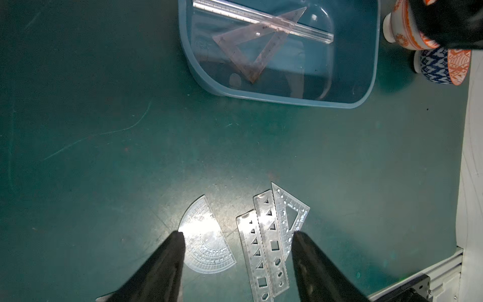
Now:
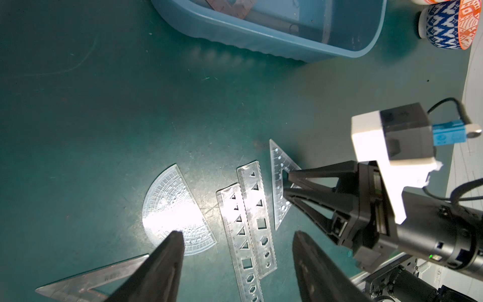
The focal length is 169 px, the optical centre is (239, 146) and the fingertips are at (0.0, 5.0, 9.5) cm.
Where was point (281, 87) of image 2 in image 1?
[291, 126]
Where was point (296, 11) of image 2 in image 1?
[302, 64]
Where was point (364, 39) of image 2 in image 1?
[361, 90]
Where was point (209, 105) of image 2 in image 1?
[231, 146]
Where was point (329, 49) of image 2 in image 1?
[330, 105]
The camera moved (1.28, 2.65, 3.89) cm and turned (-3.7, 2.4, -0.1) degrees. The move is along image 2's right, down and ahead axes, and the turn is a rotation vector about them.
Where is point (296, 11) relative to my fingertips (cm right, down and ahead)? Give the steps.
In image 1: (302, 64)
Lens distortion: small
Corrected for the turn = (302, 64) rotated by (3.7, -2.4, 0.1) degrees = (296, 52)
Parallax in y = 52 - 11 = 41 px
Pixels from centre = 52 - 146 = -94 px
Depth = (focal length * move down - pixels from centre * move ahead) / parallax = (169 * 2.65 - (-94) * 3.89) / 41 = (447.85 - (-365.66)) / 41 = 813.51 / 41 = 19.8 cm
Right of the camera ~ 6.8 cm
Down from the camera ~ -14.8 cm
From the fingertips = (right, down, depth) - fingertips = (6.8, -14.8, 19.8) - (0.0, 5.0, 9.5) = (6.8, -19.8, 10.3) cm
Between the fingers? no
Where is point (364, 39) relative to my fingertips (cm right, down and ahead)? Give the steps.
In image 1: (361, 90)
Lens distortion: small
Corrected for the turn = (361, 90) rotated by (3.7, -2.4, 0.1) degrees = (353, 80)
Parallax in y = 80 - 39 = 41 px
Pixels from centre = 80 - 146 = -66 px
Depth = (focal length * move down - pixels from centre * move ahead) / parallax = (169 * 2.65 - (-66) * 3.89) / 41 = (447.85 - (-256.74)) / 41 = 704.59 / 41 = 17.2 cm
Right of the camera ~ 12.8 cm
Down from the camera ~ -10.2 cm
From the fingertips = (right, down, depth) - fingertips = (12.8, -10.2, 17.2) - (0.0, 5.0, 9.5) = (12.8, -15.2, 7.7) cm
Between the fingers? no
